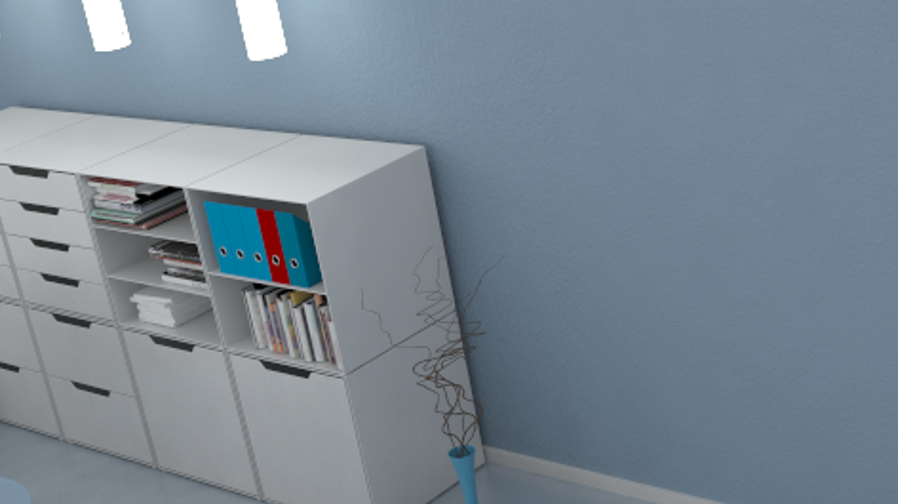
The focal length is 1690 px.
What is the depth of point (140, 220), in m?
5.77
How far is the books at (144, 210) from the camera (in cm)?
576.4
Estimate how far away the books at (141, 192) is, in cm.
573.3
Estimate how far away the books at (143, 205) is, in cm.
575.0
